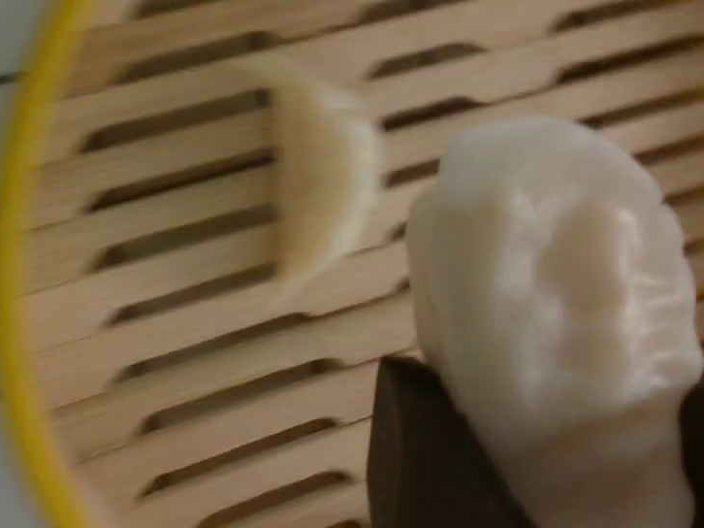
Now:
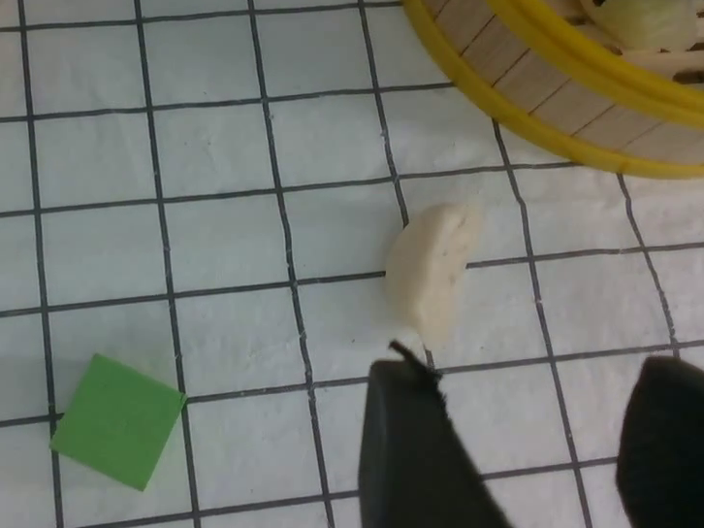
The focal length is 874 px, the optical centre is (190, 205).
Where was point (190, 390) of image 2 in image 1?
out of view
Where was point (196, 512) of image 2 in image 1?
out of view
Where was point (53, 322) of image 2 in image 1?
out of view
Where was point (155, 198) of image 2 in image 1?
out of view
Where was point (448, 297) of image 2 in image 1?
out of view
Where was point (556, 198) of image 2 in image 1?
out of view
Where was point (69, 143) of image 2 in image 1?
out of view
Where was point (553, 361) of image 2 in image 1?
out of view
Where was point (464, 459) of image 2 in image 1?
on the gripper
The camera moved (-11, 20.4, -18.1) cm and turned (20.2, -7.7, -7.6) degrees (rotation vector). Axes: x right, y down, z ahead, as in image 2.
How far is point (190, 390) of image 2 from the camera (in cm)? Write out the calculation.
In image 1: out of view, so can't triangulate
Depth ≈ 33.1 cm
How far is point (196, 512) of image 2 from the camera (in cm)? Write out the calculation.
In image 1: out of view, so can't triangulate
Depth ≈ 31.8 cm
